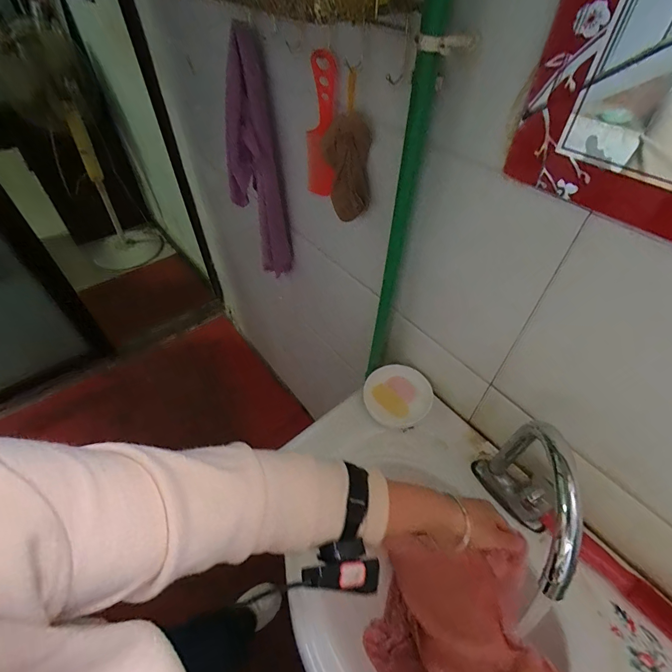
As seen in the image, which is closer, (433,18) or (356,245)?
(433,18)

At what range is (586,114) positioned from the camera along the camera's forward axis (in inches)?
49.91

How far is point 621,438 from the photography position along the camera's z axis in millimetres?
527

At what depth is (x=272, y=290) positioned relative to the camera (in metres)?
1.758

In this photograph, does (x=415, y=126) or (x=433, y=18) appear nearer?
(x=433, y=18)

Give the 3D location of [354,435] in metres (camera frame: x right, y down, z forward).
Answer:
(0.033, 0.180, 0.655)

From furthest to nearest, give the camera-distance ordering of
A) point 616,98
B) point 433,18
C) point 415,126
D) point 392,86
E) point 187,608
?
point 616,98 → point 187,608 → point 392,86 → point 415,126 → point 433,18

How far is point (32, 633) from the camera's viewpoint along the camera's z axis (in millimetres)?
151

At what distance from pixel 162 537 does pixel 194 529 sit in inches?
0.95

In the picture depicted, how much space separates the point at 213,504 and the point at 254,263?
157.1 centimetres

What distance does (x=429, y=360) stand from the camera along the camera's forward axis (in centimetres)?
69.8

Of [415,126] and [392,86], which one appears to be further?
[392,86]

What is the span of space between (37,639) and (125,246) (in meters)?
2.699

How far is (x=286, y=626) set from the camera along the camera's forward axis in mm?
1102

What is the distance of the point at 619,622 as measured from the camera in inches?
19.06

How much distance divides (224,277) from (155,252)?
0.910 meters

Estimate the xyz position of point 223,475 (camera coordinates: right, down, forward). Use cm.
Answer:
(-8.5, 10.5, 27.4)

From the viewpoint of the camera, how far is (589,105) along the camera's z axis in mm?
1231

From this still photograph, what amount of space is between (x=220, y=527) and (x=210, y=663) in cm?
113.8

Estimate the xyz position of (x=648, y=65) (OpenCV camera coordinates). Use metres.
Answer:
(0.972, -0.839, 1.128)

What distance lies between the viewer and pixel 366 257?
1101 millimetres

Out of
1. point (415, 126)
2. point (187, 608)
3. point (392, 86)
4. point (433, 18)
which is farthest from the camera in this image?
point (187, 608)

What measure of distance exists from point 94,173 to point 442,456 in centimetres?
253.0
